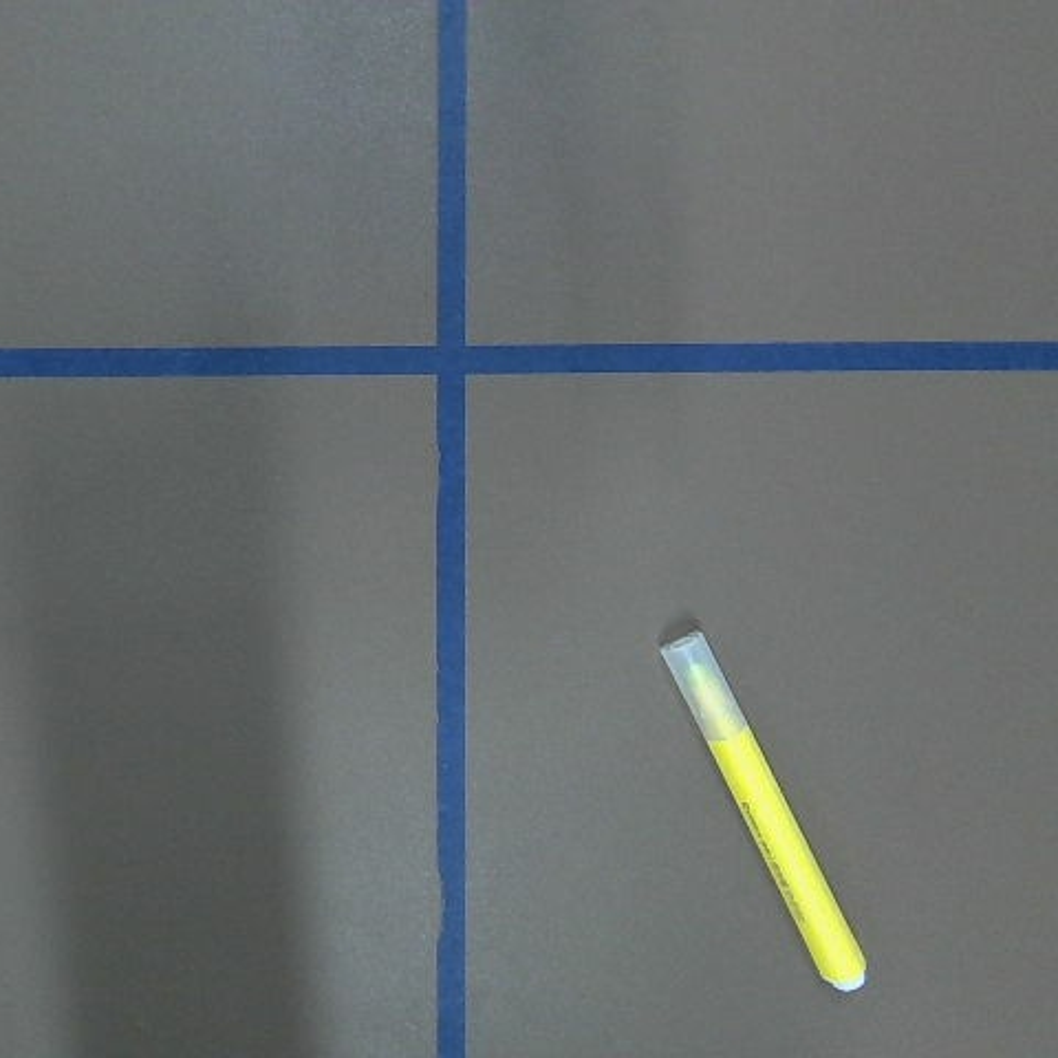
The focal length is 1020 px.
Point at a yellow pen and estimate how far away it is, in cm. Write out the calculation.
Location: (836, 953)
Endpoints: (678, 637), (854, 988)
Size in pixels = sqrt((854 - 678)^2 + (988 - 637)^2) = 393 px
Actual size ≈ 13.7 cm
Distance from the camera = focal length * actual size / size in pixels = 1020 * 13.7 / 393 = 35.6 cm
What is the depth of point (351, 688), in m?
0.364
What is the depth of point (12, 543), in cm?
36.5
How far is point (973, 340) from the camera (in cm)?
35.6
